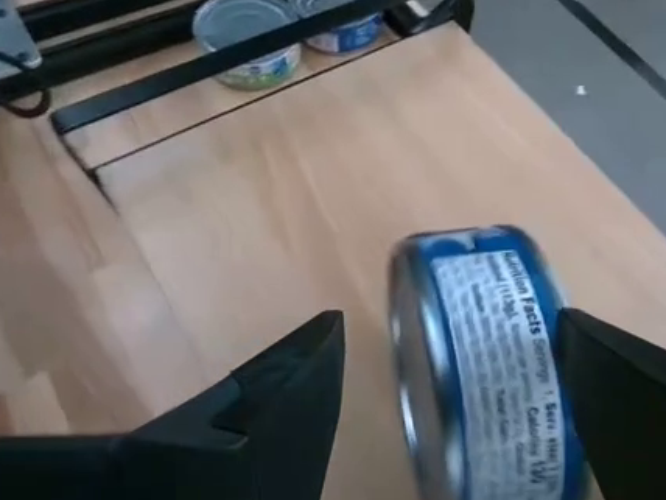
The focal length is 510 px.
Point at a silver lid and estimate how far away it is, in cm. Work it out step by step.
Position in the image: (241, 14)
Edge pixels: (193, 31), (282, 0)
Size in pixels = √((282 - 193)² + (31 - 0)²) = 94 px
Actual size ≈ 7.8 cm
Depth = focal length · actual size / size in pixels = 510 · 7.8 / 94 = 42.3 cm
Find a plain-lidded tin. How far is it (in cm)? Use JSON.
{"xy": [473, 295], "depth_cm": 11.7}
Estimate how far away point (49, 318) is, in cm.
32.2
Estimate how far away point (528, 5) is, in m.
1.895
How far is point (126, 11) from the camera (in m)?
0.451
